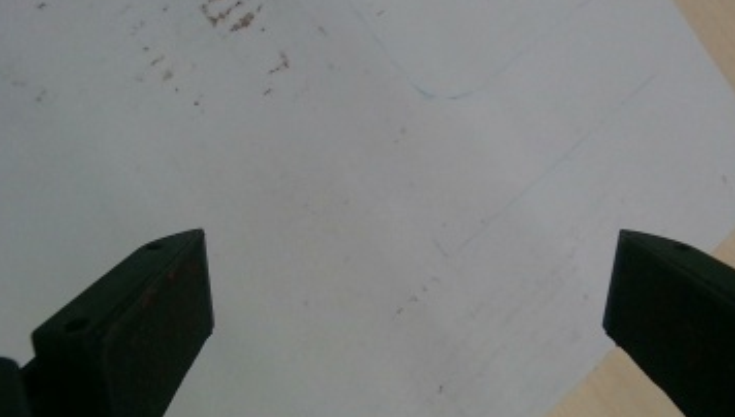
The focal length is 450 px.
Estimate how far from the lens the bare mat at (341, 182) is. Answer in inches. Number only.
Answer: 10.8
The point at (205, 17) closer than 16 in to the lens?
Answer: Yes.
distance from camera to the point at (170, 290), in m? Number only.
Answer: 0.078
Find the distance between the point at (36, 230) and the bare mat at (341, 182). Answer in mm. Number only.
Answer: 170
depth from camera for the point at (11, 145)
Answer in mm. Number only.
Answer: 242
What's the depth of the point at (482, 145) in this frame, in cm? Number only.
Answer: 29.3
